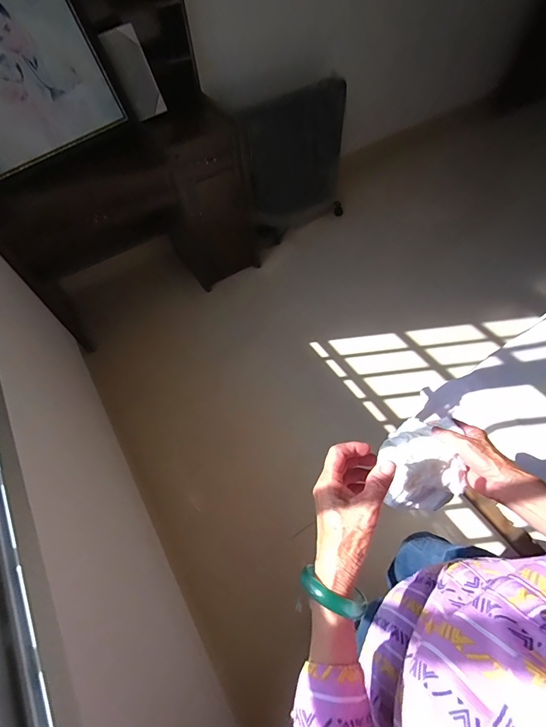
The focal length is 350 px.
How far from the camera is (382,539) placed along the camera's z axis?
1.375 meters

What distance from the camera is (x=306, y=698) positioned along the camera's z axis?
27.9 cm

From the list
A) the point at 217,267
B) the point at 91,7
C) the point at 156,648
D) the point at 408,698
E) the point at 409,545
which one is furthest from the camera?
the point at 217,267

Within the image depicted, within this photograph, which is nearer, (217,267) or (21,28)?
(21,28)

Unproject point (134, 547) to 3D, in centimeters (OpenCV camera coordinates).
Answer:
(-41.7, 55.5, 105.5)

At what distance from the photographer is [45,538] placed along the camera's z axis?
917 millimetres

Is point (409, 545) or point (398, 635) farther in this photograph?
point (409, 545)

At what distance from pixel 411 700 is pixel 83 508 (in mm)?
1067

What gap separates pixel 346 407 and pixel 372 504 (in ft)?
3.560

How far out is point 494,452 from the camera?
1.456 ft

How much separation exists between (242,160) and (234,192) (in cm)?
12.5

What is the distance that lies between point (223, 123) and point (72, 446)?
125.4 cm

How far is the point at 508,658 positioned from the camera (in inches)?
7.86

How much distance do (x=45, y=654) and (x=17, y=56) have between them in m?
1.467

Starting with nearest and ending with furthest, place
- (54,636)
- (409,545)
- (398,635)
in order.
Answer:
(398,635), (54,636), (409,545)

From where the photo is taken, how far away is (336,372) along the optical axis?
1.468 meters

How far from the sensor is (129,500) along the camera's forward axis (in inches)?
45.59

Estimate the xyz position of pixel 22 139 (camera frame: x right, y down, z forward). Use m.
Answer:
(-0.806, -0.720, 1.122)

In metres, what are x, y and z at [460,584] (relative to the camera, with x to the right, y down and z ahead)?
(0.170, 0.200, 0.316)

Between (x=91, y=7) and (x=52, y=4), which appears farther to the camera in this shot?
(x=91, y=7)

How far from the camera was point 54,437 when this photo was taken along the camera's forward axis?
1.119 metres

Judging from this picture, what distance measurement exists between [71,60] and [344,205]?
4.733ft

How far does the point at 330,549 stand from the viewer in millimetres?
322
